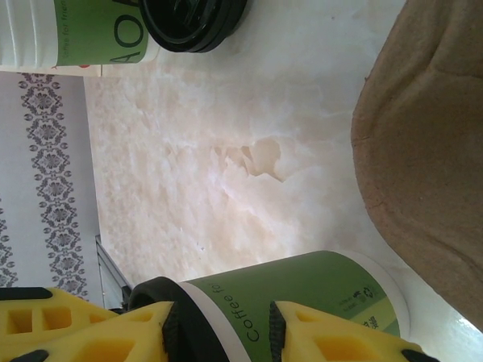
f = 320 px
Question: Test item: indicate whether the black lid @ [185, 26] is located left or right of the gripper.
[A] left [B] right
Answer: [A]

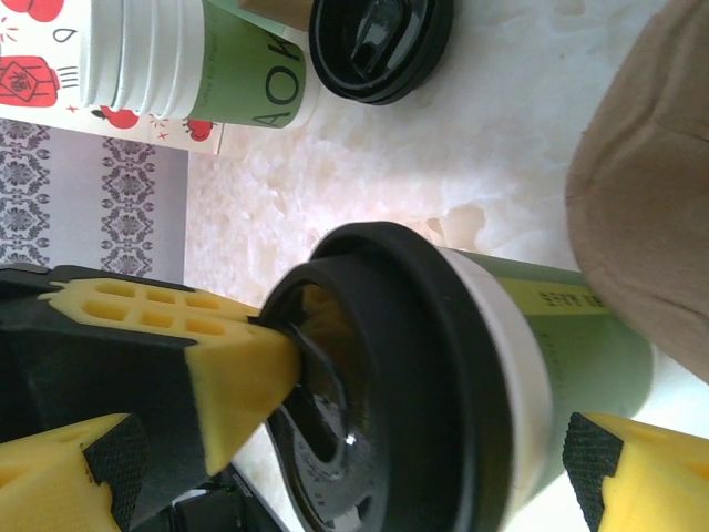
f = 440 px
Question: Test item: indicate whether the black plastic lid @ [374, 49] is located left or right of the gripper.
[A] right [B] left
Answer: [A]

